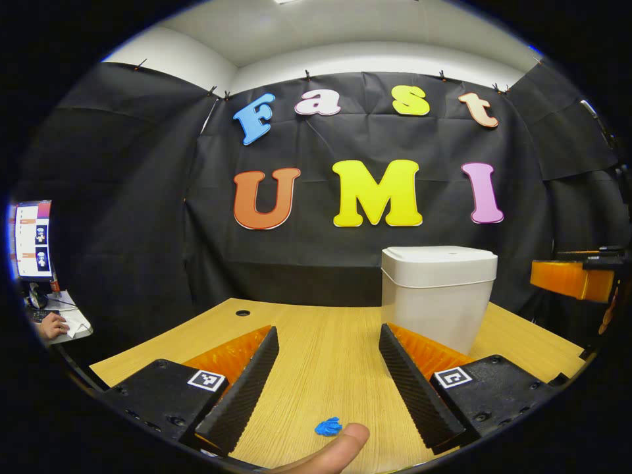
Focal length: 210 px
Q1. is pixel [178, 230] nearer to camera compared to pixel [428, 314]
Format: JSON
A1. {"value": false}

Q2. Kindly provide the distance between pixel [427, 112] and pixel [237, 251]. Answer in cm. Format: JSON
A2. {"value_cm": 110.1}

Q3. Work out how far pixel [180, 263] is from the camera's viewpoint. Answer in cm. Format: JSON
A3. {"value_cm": 76.3}

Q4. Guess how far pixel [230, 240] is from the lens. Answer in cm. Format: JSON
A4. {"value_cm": 78.6}

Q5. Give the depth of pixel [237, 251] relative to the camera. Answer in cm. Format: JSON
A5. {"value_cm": 77.5}

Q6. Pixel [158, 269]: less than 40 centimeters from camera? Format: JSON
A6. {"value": false}

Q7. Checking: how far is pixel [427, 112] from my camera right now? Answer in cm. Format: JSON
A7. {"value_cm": 72.2}

